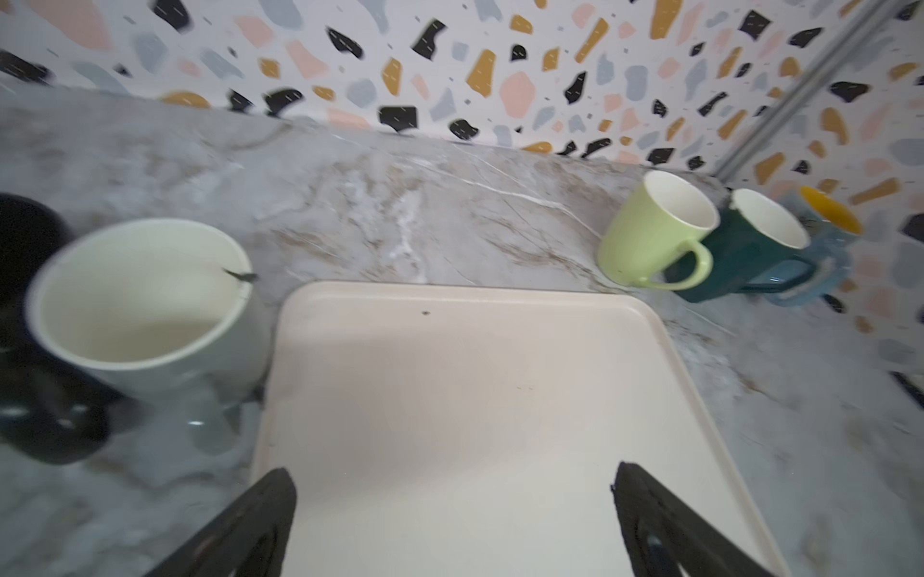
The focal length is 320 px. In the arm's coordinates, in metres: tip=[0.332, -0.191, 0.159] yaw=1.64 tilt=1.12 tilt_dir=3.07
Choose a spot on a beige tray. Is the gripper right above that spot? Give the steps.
Beige tray: pixel (475, 399)
Where the gripper would land: (396, 523)
Error right in the picture ≈ 0.057 m
Error up in the picture ≈ 0.080 m
Picture right, in the arm's axes = (cos(yaw), sin(yaw)) = (cos(1.64), sin(1.64)) = (-0.069, 0.998)
Picture up, in the arm's axes = (-sin(yaw), cos(yaw)) = (-0.998, -0.069)
Move = error right * picture right + error up * picture up = 0.057 * (-0.069, 0.998) + 0.080 * (-0.998, -0.069) = (-0.084, 0.051) m
New position = tip + move = (0.332, -0.191) + (-0.084, 0.051) = (0.248, -0.140) m
Length of the move = sqrt((-0.084)^2 + 0.051^2) = 0.098 m
Lined up (within 0.02 m)? 0.098 >= 0.02, so no
